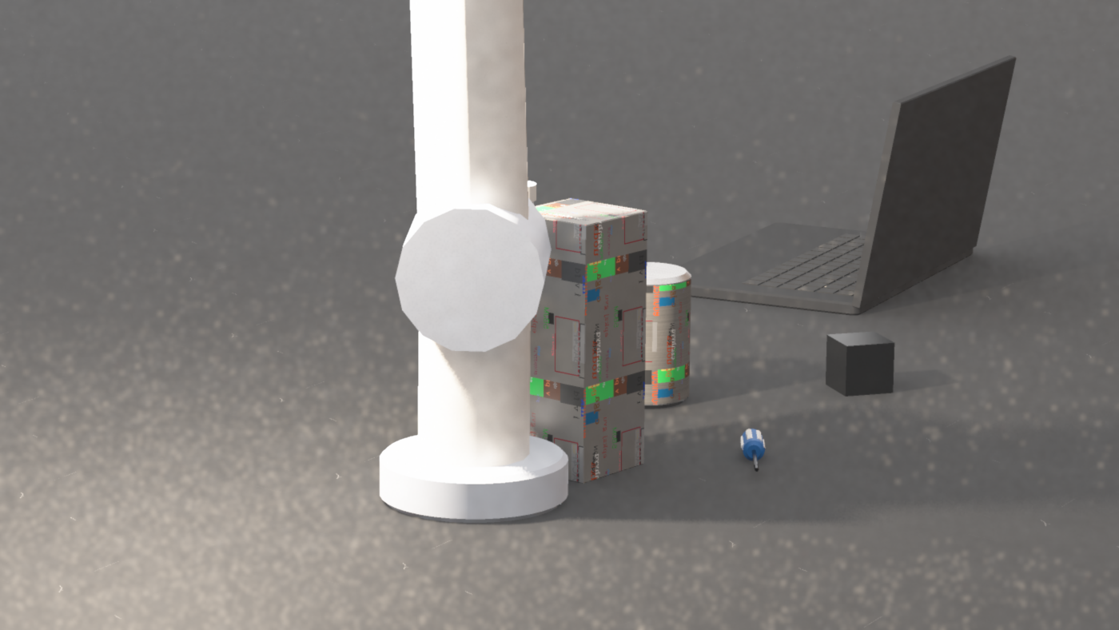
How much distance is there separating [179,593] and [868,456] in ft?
2.055

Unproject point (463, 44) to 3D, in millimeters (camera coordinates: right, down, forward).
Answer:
(-69, -194, 2533)

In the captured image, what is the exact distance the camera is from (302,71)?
15.198 feet

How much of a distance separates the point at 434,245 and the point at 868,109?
1.907 m

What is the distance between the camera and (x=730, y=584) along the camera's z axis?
2445mm

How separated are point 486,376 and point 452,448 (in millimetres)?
61

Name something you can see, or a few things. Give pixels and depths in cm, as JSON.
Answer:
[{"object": "box", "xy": [591, 338], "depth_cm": 267.3}, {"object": "cube", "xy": [860, 364], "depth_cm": 296.3}]

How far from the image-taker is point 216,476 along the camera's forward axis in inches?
106.37

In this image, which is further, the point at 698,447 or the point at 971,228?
the point at 971,228

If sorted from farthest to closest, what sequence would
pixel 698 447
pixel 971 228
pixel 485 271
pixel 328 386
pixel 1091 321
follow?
pixel 971 228, pixel 1091 321, pixel 328 386, pixel 698 447, pixel 485 271

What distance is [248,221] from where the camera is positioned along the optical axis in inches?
144.13

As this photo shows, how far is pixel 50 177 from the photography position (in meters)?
3.888

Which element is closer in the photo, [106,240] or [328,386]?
[328,386]

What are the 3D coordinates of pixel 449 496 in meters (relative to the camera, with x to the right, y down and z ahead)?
(-0.080, 0.133, 2.580)

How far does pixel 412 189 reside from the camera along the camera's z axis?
3840 millimetres

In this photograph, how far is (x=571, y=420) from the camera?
268.9 cm

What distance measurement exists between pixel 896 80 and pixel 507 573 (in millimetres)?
2249

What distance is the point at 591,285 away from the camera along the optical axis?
2.663 meters
